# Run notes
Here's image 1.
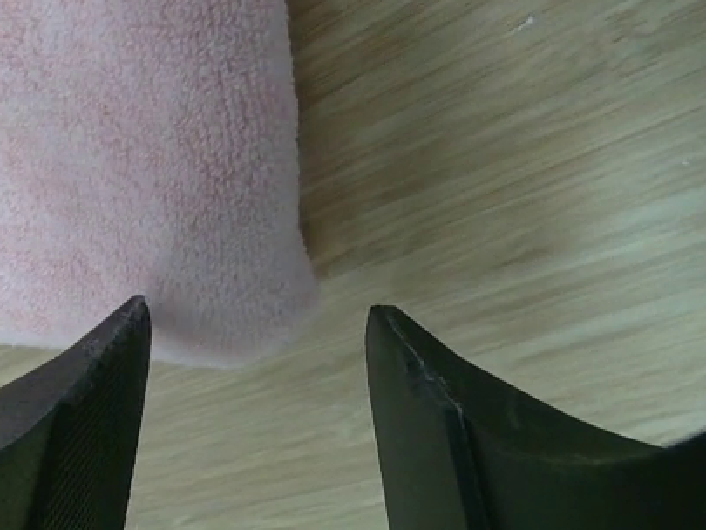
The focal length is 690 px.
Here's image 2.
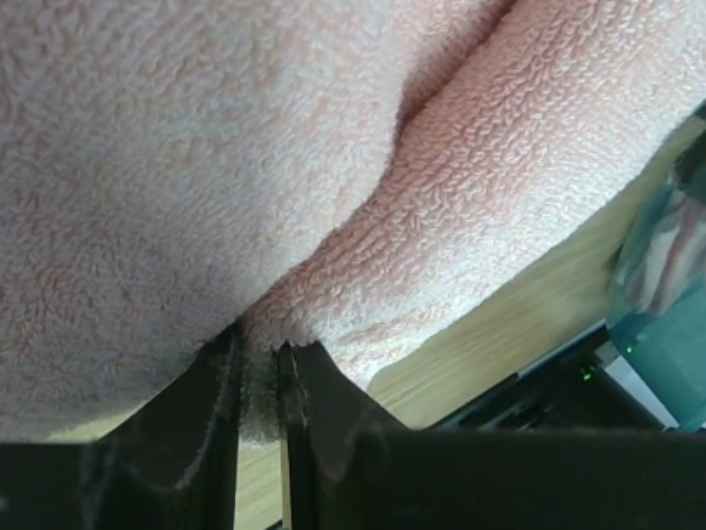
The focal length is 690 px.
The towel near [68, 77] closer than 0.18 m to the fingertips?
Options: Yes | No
Yes

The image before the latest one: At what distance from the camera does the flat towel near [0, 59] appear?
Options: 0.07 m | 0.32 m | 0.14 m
0.14 m

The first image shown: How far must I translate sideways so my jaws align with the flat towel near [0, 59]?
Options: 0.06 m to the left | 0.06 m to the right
0.06 m to the left

